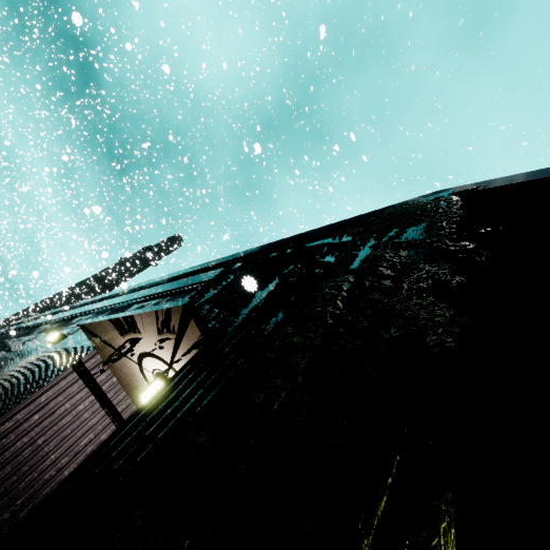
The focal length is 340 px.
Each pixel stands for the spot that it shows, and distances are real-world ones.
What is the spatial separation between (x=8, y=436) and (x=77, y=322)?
5891mm

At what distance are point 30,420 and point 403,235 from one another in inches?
220

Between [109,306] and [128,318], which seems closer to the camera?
[128,318]

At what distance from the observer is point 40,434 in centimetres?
473

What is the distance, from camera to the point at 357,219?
5.04 meters

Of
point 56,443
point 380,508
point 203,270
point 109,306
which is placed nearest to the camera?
point 380,508

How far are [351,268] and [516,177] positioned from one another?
6.73 ft

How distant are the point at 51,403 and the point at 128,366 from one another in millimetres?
1239

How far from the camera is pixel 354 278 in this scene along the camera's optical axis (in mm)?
2966

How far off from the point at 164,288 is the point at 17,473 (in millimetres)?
4240

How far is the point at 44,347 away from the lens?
779 cm

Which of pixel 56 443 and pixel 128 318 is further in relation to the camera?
pixel 56 443

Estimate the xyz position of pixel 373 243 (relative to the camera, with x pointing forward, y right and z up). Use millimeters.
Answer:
(3606, 1031, 323)

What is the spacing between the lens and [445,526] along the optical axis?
2.25 meters

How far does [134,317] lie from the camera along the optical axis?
167 inches

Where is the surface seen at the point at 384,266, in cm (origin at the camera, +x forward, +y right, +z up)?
(266, 84, 7)

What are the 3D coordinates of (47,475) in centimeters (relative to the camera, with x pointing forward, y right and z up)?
(471, -334, -296)

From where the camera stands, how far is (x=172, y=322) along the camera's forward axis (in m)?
3.83

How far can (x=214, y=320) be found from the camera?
406 cm

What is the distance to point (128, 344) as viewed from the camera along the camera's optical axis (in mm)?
4750

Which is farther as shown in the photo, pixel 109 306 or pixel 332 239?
pixel 109 306

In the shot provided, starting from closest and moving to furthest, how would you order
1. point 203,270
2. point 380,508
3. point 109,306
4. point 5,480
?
point 380,508 → point 5,480 → point 203,270 → point 109,306

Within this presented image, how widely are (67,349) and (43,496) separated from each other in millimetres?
2630
